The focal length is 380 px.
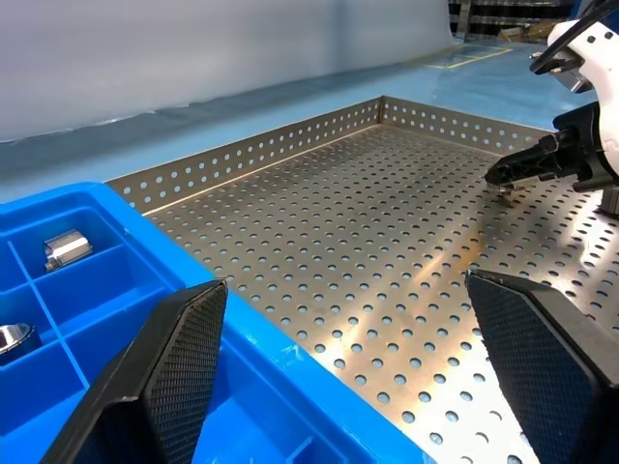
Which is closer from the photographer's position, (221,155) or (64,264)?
(64,264)

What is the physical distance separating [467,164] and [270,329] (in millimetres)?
360

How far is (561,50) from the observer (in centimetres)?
27.2

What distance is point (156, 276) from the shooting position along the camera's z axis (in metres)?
0.204

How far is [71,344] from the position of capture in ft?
0.572

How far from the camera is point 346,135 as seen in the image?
508 mm

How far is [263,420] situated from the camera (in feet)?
0.540

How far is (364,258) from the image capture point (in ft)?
0.946

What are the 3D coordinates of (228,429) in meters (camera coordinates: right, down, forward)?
(-0.037, 0.088, 0.171)

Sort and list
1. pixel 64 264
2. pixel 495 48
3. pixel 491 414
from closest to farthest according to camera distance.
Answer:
pixel 491 414
pixel 64 264
pixel 495 48

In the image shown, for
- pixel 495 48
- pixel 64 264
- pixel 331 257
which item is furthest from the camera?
pixel 495 48

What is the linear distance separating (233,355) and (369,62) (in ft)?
2.929

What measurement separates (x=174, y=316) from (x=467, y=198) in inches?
13.49

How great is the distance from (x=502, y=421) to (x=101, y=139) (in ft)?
1.736

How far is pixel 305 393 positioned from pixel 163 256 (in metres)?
0.107

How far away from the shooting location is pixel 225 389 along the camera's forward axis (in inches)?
7.02

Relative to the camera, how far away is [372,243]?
30.5 cm

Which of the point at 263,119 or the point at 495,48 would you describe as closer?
the point at 263,119

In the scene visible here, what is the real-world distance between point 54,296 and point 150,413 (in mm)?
194

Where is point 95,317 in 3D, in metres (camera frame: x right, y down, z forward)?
(-0.129, 0.049, 0.226)

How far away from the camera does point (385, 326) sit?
23.3cm

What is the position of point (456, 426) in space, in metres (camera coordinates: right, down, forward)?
(0.070, 0.091, 0.181)

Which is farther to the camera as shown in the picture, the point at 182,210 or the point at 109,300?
the point at 182,210
